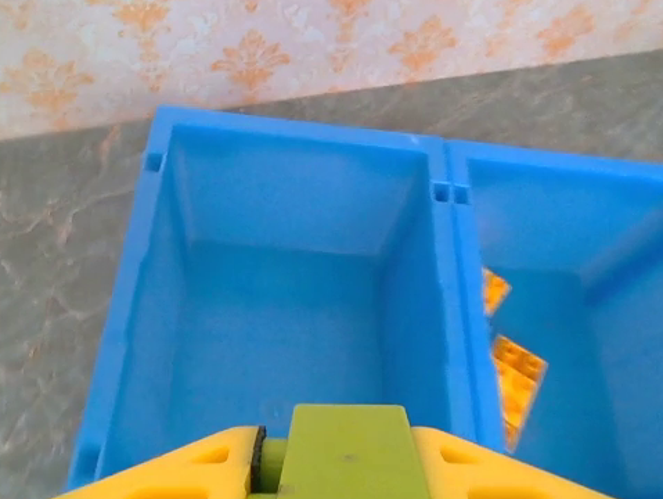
As far as I can tell, the spot at (386, 467) is 0.074 m from the camera.
The distance separating the spot at (483, 255) and the spot at (386, 467) is roughly 0.315 m.
The spot at (6, 42) lies at a distance from the spot at (39, 76) of about 0.031 m.
The spot at (274, 81) is at a depth of 0.429 m.
In the depth comparison of the spot at (6, 42) and the spot at (456, 334), the closer one is the spot at (456, 334).
The distance between the lens and the spot at (355, 429) is 0.083 m.
The spot at (39, 76) lies at roughly 0.360 m from the camera.
From the lens, the spot at (483, 255) is about 0.373 m away.
